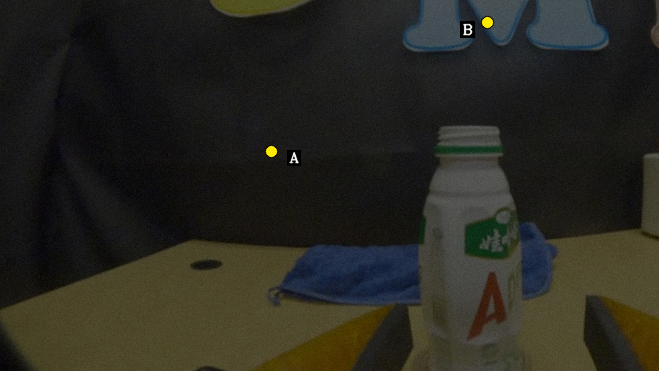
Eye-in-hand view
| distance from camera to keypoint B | 20 in |
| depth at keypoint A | 26 in |
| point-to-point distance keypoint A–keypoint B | 18 in |
